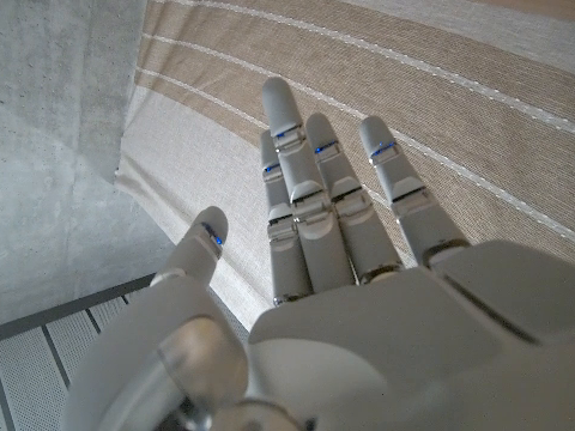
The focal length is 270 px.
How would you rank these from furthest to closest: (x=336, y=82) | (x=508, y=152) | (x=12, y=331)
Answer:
(x=12, y=331), (x=336, y=82), (x=508, y=152)

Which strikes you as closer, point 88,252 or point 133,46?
point 133,46

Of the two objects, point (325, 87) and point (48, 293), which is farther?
point (48, 293)

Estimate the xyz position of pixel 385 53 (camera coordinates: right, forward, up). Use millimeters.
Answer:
(177, 543, 280)

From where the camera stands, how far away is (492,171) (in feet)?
1.595

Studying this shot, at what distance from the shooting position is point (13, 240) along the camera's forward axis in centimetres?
92.1

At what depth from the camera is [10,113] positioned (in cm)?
74.5

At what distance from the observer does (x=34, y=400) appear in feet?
2.966

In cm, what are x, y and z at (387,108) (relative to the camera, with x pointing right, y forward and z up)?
(18.4, 54.9, 18.7)

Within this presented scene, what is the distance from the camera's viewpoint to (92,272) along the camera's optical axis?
1.296 meters

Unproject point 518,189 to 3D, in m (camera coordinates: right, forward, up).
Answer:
(0.349, 0.474, 0.036)

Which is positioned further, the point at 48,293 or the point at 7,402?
the point at 48,293

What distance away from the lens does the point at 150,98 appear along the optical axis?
92.7 centimetres

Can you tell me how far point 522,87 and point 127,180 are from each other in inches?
47.24

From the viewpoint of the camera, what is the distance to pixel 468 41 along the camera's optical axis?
0.487 m

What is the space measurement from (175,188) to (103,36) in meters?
0.547

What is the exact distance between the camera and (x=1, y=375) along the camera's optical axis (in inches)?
35.72

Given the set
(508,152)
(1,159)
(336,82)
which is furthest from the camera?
(1,159)

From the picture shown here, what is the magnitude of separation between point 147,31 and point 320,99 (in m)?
0.739

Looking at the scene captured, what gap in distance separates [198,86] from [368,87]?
50.5cm

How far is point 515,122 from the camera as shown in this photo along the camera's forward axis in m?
0.470

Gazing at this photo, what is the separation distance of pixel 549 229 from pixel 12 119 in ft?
4.453

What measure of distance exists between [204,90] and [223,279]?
53.5 centimetres
